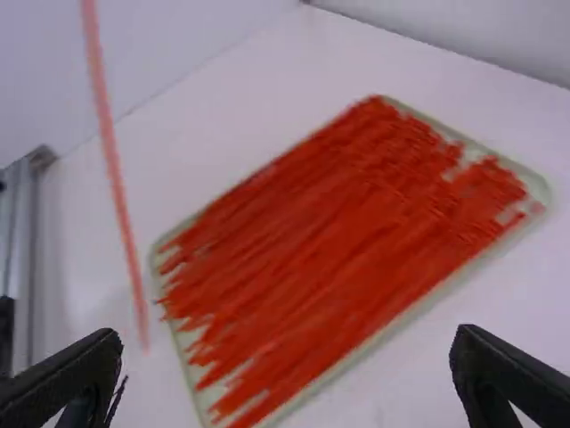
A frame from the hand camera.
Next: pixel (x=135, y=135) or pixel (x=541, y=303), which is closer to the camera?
For pixel (x=135, y=135) versus pixel (x=541, y=303), closer to the camera is pixel (x=541, y=303).

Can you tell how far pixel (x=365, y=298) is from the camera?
The depth of pixel (x=365, y=298) is 30.7 cm.

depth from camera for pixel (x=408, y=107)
The distance from the camera to pixel (x=408, y=107) is 43.6 cm.

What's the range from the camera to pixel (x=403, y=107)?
Pixel (x=403, y=107) has a depth from the camera of 44.0 cm.

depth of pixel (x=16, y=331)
Pixel (x=16, y=331) sits 39.3 cm from the camera.

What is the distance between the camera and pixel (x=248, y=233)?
The camera sees pixel (x=248, y=233) at a depth of 39.7 cm.

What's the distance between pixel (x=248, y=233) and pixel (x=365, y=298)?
Going straight from pixel (x=248, y=233) to pixel (x=365, y=298) covers 15.4 cm.

